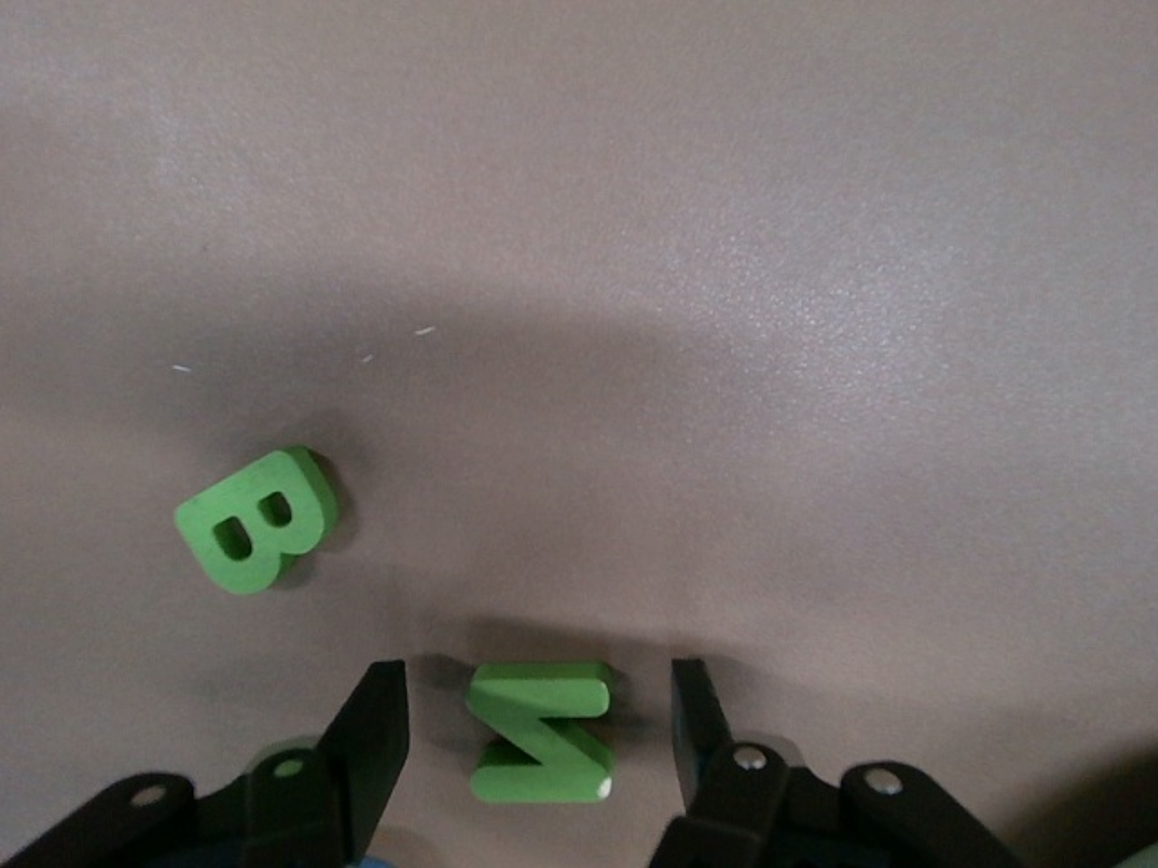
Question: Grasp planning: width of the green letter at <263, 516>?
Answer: Side to side, the width of the green letter at <263, 516> is about 2.3 cm.

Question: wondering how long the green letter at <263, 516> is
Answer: Along its longest axis, the green letter at <263, 516> measures 3.2 cm.

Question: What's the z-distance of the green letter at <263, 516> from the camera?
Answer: Measured from the camera, the green letter at <263, 516> is 15.0 cm away.

